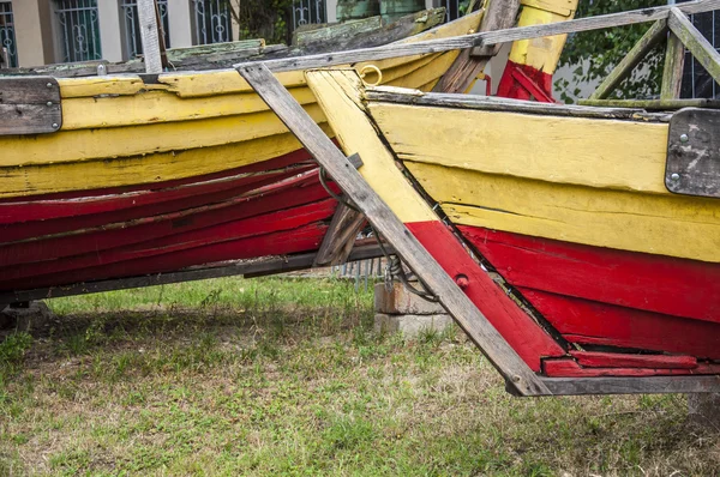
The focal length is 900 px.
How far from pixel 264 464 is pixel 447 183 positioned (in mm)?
1266

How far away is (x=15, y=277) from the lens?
196 inches

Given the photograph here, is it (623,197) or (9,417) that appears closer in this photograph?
(623,197)

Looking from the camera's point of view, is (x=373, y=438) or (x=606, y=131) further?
(x=373, y=438)

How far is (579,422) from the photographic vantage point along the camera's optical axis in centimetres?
354

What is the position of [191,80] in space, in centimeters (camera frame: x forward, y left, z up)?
(445, 84, 78)

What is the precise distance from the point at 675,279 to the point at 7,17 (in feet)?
44.0

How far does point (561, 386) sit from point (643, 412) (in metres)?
1.05

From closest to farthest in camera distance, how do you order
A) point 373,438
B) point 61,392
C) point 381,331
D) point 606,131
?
point 606,131 < point 373,438 < point 61,392 < point 381,331

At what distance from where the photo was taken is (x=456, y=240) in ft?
9.23

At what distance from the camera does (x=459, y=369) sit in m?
4.35

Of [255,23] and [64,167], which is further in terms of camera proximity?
[255,23]

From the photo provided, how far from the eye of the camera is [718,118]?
245 centimetres

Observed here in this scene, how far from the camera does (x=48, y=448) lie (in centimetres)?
354

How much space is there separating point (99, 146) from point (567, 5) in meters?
2.80

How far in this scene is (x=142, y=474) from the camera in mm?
3281

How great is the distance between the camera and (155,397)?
4141 millimetres

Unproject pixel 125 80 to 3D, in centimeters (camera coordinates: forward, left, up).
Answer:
(434, 113, 76)

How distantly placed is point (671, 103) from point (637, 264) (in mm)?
1136

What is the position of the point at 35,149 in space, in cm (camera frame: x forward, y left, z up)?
(435, 157, 43)

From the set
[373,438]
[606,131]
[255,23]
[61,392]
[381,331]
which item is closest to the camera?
[606,131]

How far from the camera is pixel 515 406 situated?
12.4 feet

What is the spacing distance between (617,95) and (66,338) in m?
5.21
